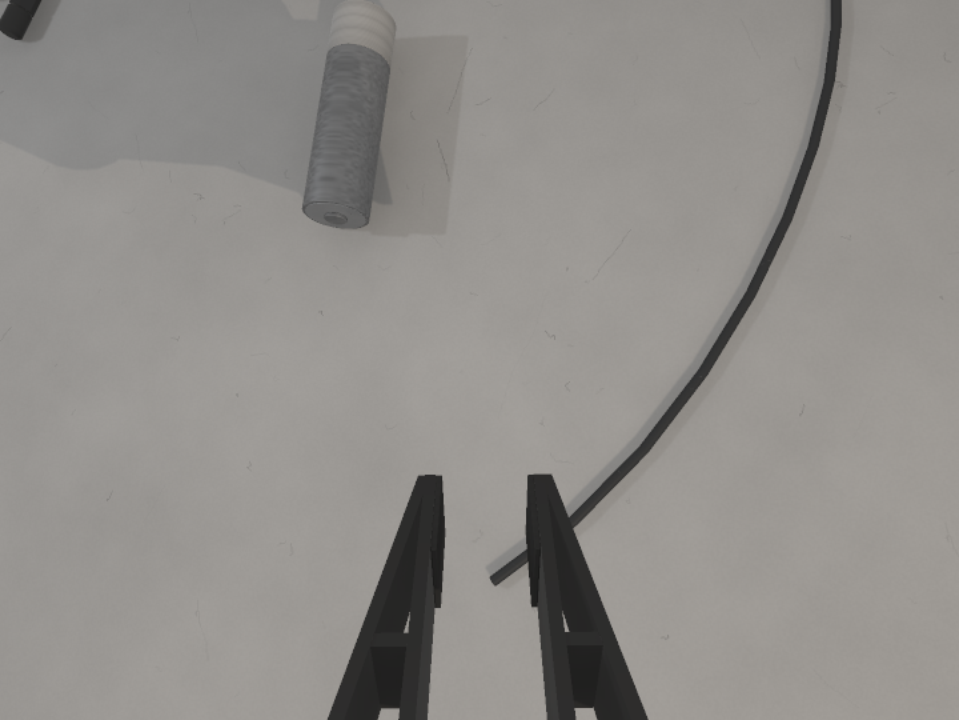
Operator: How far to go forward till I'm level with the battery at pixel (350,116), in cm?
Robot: 13 centimeters.
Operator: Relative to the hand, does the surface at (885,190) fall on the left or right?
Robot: Right.
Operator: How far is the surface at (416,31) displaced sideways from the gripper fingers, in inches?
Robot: 1 inch left.
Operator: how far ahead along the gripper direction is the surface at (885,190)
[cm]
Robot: 11 centimeters.
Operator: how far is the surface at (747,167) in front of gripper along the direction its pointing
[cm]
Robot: 12 centimeters.
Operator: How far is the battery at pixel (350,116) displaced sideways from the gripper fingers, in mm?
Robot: 41 millimeters left.
